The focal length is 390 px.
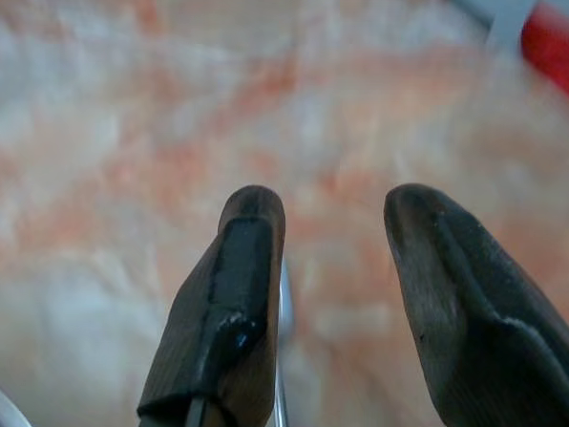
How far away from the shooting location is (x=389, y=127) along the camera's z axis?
291 millimetres

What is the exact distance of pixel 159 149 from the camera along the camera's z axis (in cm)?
25.7

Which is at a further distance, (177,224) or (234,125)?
(234,125)

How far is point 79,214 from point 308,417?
0.16m

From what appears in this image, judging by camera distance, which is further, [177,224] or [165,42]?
[165,42]

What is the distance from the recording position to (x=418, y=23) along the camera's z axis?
0.45 m

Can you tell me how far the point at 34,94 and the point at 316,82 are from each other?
22.8 centimetres

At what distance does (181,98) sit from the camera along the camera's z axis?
302mm

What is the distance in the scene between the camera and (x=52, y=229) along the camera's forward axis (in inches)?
8.08

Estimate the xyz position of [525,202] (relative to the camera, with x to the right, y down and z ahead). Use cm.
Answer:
(15.1, -0.7, 24.3)

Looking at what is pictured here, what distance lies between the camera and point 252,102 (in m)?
0.30

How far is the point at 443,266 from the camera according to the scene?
0.217ft

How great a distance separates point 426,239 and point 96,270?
16.9cm

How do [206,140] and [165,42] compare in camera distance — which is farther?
[165,42]

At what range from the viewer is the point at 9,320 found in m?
0.17

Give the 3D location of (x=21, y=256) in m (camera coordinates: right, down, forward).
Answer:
(-0.133, 0.022, 0.192)

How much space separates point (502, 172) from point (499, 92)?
4.84 inches

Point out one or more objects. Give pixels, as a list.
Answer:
- thin utensil (280,364)
